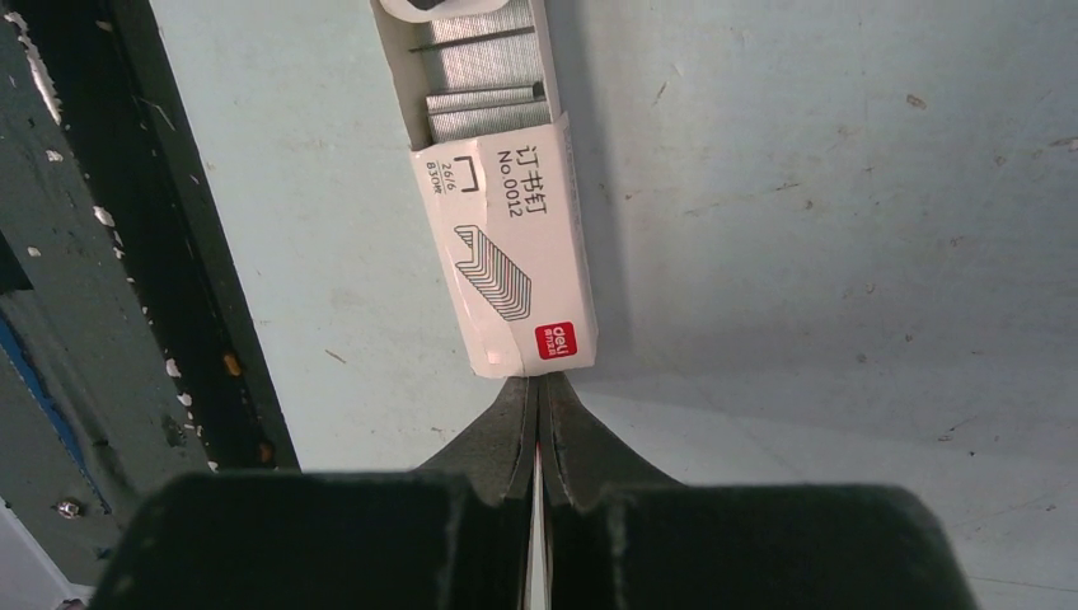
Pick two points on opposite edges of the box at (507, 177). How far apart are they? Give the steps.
Real size ≈ 3.1 cm
Opposite edges: (422, 196), (572, 163)
Apparent size = √((572 - 422)² + (196 - 163)²) = 154 px
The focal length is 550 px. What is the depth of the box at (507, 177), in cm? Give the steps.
Depth = focal length · real size / apparent size = 550 · 3.1 / 154 = 11.1 cm
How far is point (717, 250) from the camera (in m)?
0.124
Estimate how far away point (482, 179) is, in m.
0.107
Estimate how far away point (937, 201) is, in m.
0.109
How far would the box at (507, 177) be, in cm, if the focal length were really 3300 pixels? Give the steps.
Depth = focal length · real size / apparent size = 3300 · 3.1 / 154 = 66.4 cm
